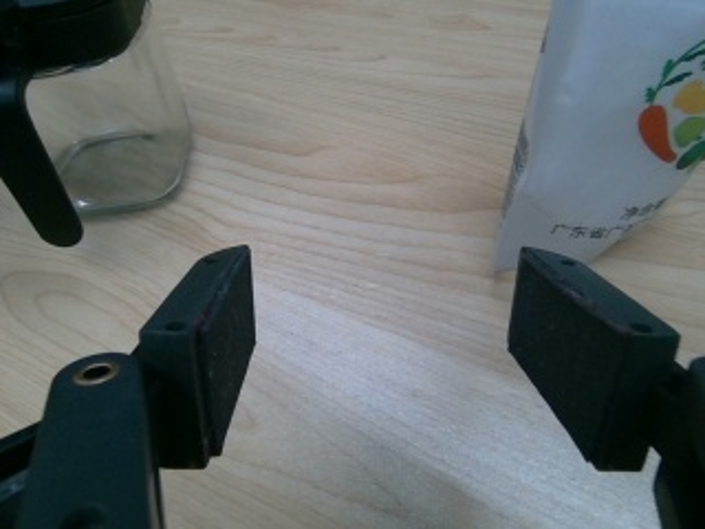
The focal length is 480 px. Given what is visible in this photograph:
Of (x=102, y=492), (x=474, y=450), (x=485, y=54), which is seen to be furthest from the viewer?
(x=485, y=54)

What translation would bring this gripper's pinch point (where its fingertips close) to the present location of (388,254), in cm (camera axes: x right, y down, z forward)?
(0.7, -1.0, 7.1)

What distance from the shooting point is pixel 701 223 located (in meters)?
0.19

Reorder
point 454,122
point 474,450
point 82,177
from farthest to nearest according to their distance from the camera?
point 454,122 > point 82,177 > point 474,450

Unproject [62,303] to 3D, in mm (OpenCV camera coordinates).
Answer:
(-108, 14, 176)

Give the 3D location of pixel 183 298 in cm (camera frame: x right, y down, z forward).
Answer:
(-2.7, 0.6, 7.7)

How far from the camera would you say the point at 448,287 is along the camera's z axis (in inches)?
6.77

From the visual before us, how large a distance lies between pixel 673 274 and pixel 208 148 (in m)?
0.21

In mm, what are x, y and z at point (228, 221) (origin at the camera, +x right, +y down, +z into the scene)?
(-53, -18, 201)

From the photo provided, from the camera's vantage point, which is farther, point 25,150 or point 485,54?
point 485,54

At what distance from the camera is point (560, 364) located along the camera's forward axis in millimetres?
86

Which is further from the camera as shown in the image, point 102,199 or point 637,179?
point 102,199

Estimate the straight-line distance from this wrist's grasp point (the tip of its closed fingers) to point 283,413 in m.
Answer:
0.06

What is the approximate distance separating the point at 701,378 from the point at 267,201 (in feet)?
0.56

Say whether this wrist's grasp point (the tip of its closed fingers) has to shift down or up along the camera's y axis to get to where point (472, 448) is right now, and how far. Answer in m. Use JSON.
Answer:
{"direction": "down", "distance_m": 0.045}

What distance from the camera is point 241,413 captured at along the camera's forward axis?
0.14m

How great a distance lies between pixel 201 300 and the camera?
77 millimetres

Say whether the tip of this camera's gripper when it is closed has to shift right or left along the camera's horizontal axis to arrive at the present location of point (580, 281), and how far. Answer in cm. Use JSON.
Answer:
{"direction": "right", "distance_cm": 3.5}

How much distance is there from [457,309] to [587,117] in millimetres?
71

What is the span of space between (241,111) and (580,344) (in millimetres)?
227

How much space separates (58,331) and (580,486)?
0.566 ft

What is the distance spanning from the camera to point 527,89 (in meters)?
0.26

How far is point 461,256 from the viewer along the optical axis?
181mm

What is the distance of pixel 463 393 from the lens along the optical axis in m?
0.14

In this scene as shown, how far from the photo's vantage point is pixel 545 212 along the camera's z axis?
156mm

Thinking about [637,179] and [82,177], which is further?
[82,177]

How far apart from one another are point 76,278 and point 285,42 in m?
0.21
